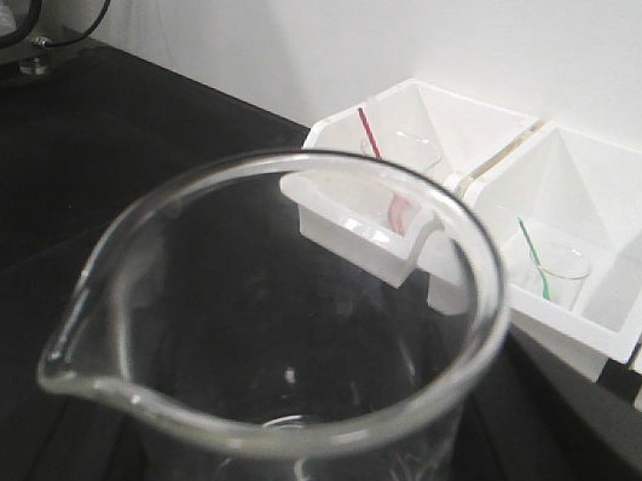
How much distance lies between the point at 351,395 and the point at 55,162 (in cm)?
65.3

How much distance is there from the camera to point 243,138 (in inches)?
30.45

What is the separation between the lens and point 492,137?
64.4cm

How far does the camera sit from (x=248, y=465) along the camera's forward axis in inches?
3.06

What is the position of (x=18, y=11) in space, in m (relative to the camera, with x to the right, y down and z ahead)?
(-0.434, -0.329, 0.829)

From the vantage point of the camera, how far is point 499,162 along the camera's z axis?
0.530m

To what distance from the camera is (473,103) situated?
651 millimetres

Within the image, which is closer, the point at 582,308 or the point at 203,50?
the point at 582,308

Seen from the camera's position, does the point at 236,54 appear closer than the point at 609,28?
No

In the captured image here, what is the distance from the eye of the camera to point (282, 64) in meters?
0.803

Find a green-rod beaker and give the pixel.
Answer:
[564,272]

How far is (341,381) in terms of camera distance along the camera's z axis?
0.418ft

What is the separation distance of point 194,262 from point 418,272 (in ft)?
0.146

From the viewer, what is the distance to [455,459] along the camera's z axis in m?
0.098

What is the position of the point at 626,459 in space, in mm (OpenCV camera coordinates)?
(34, 25, 71)

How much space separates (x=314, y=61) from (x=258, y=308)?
68.5 cm

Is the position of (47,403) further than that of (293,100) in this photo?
No

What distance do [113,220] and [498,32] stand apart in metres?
0.445
